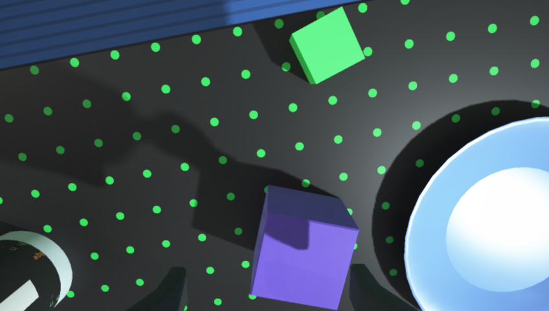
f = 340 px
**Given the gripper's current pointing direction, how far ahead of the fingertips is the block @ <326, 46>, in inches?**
~2 in

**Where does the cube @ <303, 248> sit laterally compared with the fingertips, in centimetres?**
right by 2 cm

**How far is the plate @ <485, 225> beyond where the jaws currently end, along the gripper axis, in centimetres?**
~8 cm

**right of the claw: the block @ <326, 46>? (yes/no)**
yes

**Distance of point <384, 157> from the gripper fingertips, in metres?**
~0.13 m

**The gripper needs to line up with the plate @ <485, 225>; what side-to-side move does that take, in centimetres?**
right by 17 cm

